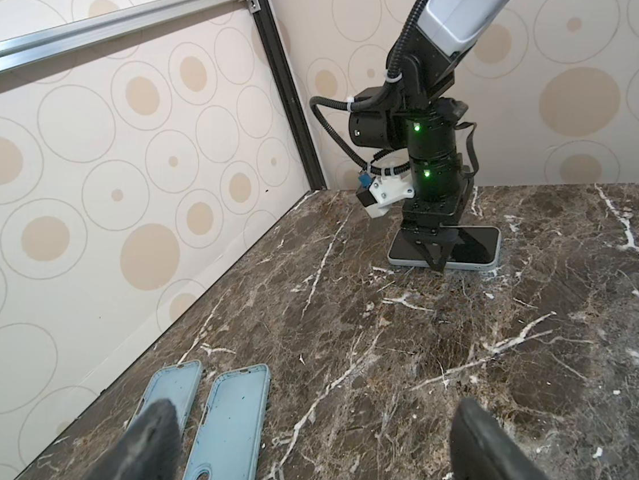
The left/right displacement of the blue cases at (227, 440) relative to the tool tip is 88 millimeters to the left.
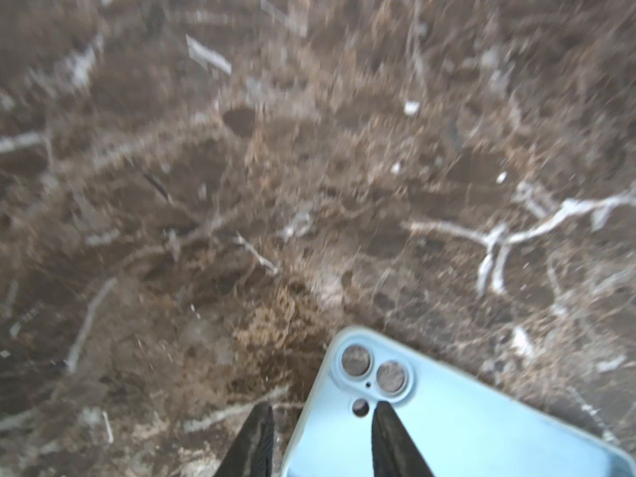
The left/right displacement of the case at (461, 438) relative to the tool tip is 65 millimeters to the right.
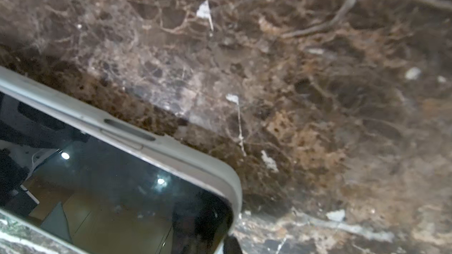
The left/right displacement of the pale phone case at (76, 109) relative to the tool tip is 51 millimeters to the left.
